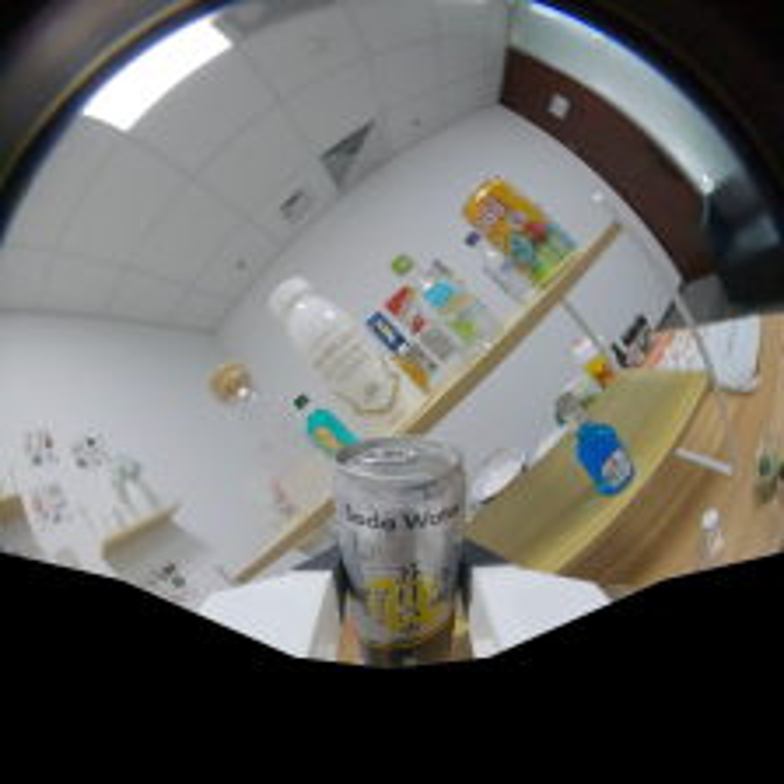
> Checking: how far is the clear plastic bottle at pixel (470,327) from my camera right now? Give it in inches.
Around 8.1 inches.
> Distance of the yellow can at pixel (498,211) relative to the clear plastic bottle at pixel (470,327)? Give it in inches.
Around 3.8 inches.
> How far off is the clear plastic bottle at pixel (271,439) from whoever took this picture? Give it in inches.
Around 9.1 inches.
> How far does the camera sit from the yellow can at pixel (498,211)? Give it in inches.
Around 7.6 inches.
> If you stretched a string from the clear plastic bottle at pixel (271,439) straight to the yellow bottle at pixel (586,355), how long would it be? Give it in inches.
Around 25.7 inches.
